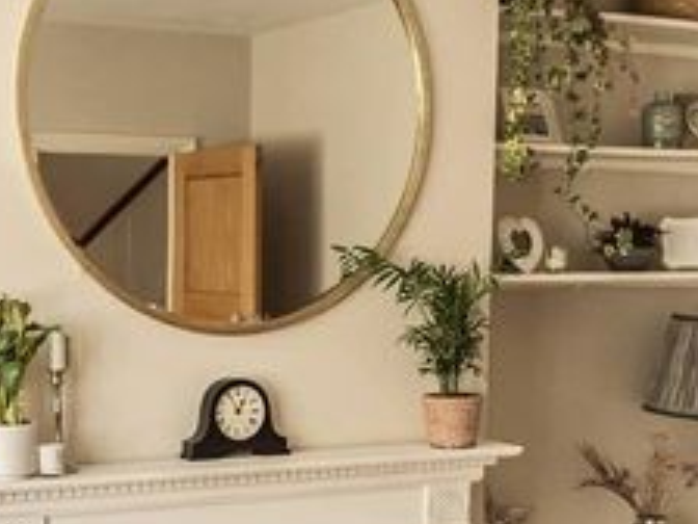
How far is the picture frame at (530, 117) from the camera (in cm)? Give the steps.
Edges: (499, 118), (559, 118)
True size ≈ 15.1 cm
Size in the image = 559 − 499 = 60 px
Focal length ≈ 1500 px
Depth = focal length × true size / size in the image = 1500 × 15.1 / 60 = 377.5 cm
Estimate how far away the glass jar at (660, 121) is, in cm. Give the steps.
Edges: (662, 92), (662, 149)
True size ≈ 15.3 cm
Size in the image = 149 − 92 = 57 px
Depth = focal length × true size / size in the image = 1500 × 15.3 / 57 = 402.6 cm
